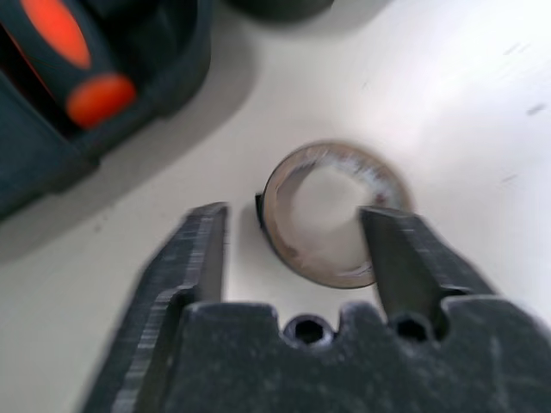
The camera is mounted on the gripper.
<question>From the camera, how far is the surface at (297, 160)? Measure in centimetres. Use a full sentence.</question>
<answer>From the lens, the surface at (297, 160) is about 12.1 cm away.</answer>
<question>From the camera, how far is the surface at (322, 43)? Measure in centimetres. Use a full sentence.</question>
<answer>From the lens, the surface at (322, 43) is about 13.8 cm away.</answer>
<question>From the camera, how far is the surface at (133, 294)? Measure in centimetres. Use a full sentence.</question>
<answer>From the lens, the surface at (133, 294) is about 6.2 cm away.</answer>
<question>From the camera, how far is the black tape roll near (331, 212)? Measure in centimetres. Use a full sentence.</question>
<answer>From the lens, the black tape roll near (331, 212) is about 12.3 cm away.</answer>
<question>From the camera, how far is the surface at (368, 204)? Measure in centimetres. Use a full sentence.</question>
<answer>From the lens, the surface at (368, 204) is about 12.5 cm away.</answer>
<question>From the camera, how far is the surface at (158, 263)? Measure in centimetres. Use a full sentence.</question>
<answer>From the lens, the surface at (158, 263) is about 6.8 cm away.</answer>
